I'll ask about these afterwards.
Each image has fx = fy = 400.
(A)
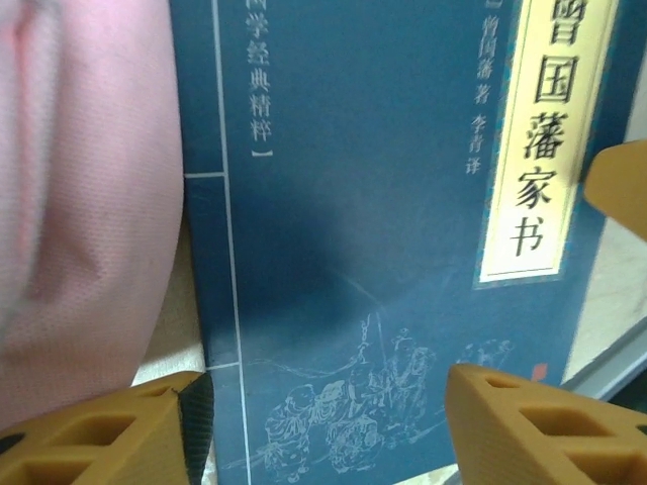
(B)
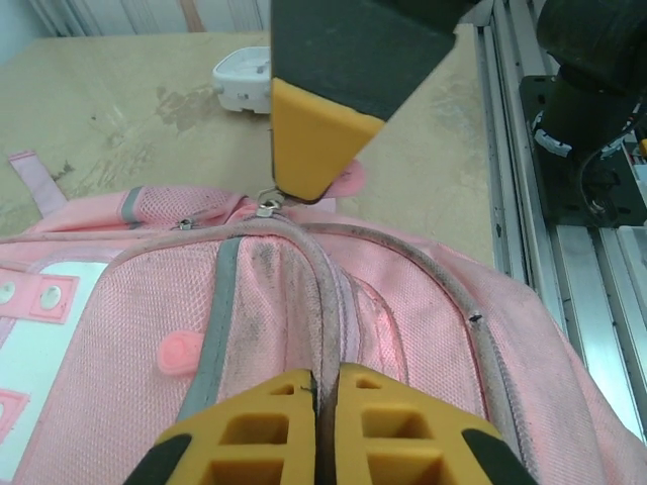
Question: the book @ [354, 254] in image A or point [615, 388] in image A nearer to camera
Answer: the book @ [354, 254] in image A

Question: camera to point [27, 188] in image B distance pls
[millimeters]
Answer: 413 millimeters

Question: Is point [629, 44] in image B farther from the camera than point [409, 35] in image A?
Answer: yes

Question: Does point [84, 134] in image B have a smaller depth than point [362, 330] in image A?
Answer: no

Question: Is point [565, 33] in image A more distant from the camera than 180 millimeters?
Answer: no

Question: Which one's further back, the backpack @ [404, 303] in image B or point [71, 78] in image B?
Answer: point [71, 78] in image B

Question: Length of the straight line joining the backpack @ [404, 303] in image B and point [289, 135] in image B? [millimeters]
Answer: 79 millimeters

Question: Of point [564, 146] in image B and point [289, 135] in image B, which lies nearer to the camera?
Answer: point [289, 135] in image B

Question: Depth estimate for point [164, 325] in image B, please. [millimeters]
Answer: 158 millimeters

